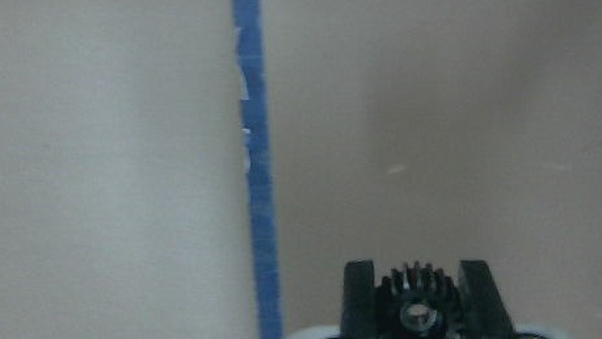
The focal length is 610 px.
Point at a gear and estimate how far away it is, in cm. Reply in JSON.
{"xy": [419, 305], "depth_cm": 13.7}
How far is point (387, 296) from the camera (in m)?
0.139
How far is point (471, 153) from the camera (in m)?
0.228
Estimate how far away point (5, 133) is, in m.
0.229
